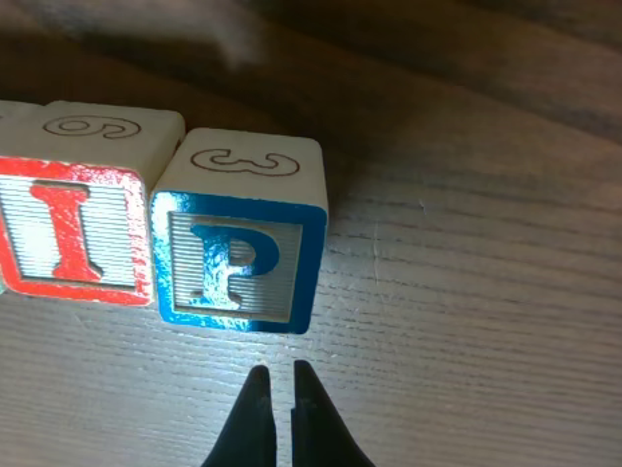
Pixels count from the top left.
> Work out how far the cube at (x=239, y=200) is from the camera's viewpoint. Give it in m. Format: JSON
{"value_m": 0.071}
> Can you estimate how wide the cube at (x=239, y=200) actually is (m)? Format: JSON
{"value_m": 0.029}
